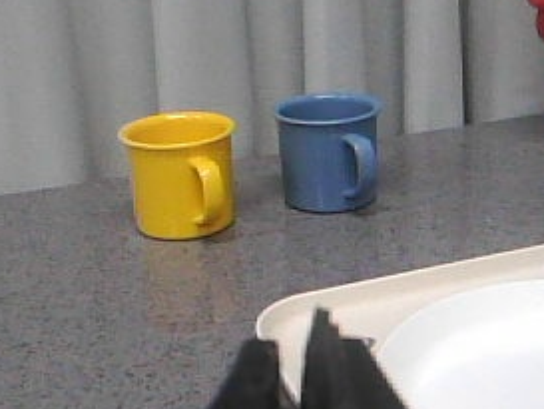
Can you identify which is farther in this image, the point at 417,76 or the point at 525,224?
the point at 417,76

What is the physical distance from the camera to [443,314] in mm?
490

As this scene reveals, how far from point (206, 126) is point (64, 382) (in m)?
0.248

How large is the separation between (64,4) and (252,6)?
15.0 centimetres

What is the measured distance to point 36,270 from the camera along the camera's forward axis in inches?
24.49

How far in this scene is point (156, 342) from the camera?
20.51 inches

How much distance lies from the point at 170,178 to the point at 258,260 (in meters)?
0.081

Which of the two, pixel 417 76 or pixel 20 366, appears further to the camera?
pixel 417 76

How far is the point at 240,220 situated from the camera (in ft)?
2.233

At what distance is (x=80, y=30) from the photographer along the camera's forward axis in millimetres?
751

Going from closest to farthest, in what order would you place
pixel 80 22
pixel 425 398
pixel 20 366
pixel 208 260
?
1. pixel 425 398
2. pixel 20 366
3. pixel 208 260
4. pixel 80 22

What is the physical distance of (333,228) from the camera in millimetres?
654

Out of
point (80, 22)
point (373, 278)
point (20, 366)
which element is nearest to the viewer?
point (20, 366)

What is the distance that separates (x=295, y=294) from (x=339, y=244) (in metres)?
0.076

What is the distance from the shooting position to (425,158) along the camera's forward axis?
78.2 centimetres

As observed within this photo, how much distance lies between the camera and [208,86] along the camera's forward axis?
2.585ft

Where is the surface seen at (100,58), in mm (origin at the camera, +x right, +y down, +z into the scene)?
(-133, -113, 764)

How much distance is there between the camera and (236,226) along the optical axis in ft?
2.194

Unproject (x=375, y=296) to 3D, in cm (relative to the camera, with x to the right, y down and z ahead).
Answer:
(5.8, 5.1, 54.0)

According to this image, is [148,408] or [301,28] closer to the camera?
[148,408]

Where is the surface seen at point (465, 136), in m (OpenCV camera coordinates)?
(0.166, -0.058, 0.833)

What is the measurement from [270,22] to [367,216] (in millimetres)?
211

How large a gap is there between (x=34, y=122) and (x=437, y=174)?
0.310 meters
